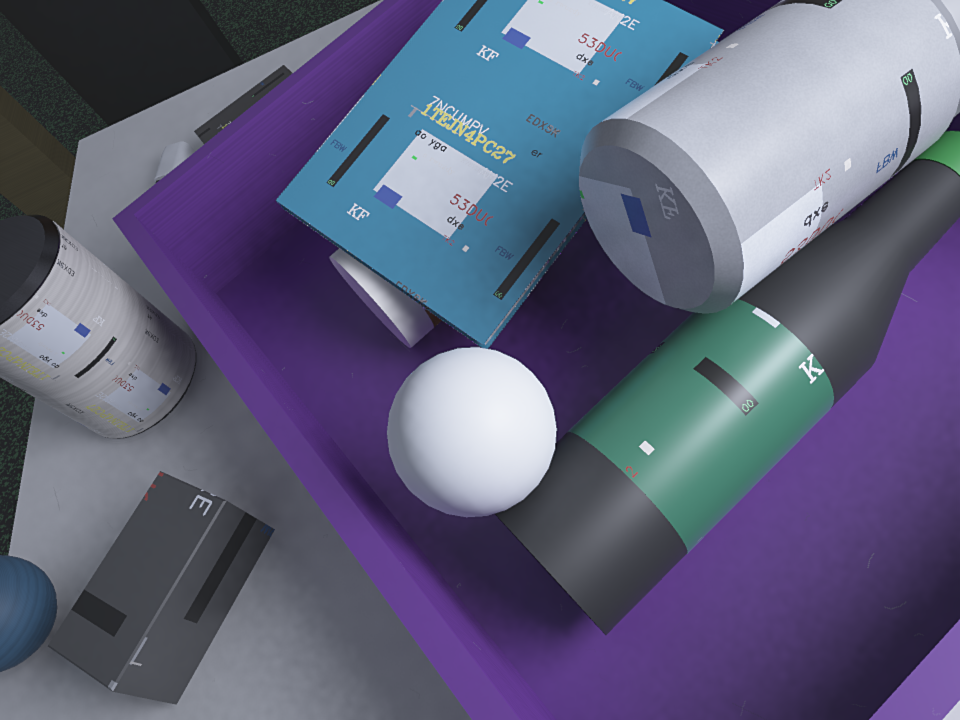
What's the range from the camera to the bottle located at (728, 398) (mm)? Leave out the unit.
246
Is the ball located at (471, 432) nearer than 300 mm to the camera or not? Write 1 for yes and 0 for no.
1
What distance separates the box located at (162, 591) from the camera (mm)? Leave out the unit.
303
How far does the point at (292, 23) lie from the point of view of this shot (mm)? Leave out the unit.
2376
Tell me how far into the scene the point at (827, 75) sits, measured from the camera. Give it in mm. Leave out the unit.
226
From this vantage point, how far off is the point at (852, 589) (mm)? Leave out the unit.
257
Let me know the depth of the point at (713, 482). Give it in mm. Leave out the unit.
244
